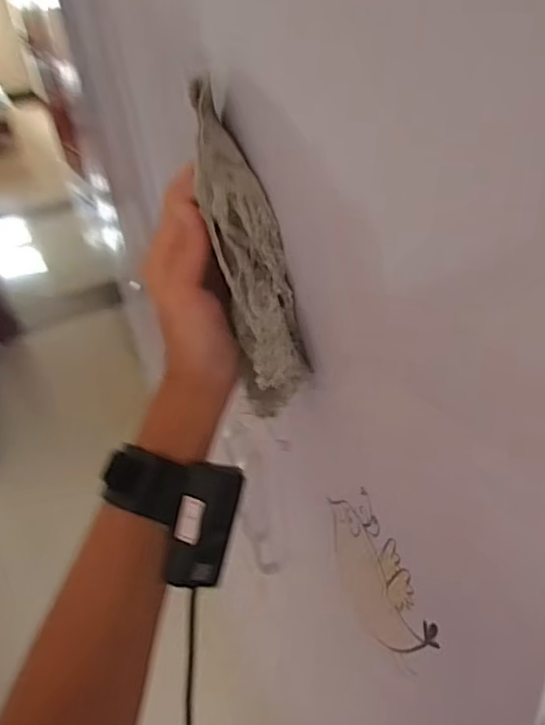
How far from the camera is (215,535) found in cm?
35.5

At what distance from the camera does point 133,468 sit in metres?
0.376

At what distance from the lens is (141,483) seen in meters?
0.375

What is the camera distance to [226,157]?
0.351 meters

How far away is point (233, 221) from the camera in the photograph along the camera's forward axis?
0.354m

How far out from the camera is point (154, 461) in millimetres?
375

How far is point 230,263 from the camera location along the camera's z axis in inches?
14.25

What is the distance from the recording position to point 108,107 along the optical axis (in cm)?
201.5
